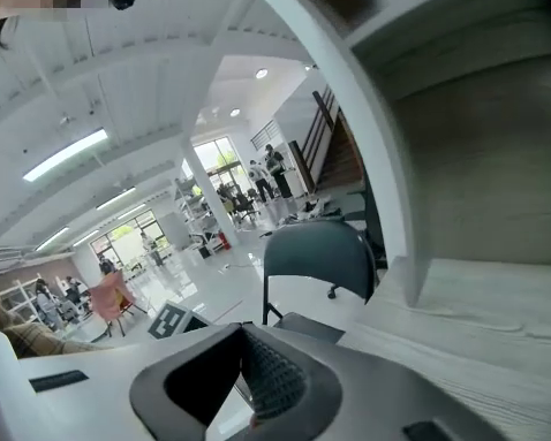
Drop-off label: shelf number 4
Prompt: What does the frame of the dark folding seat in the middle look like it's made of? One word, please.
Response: Metal

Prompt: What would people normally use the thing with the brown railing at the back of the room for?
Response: Going between floors

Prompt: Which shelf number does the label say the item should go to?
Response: It should go to shelf number 4.

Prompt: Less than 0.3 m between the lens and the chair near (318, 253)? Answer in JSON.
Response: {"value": false}

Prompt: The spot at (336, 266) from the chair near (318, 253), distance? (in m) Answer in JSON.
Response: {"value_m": 0.07}

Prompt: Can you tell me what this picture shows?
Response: It's a tilted wide-angle view of a bright, white indoor workspace with a dark chair up close, people in the background, a staircase and large windows.

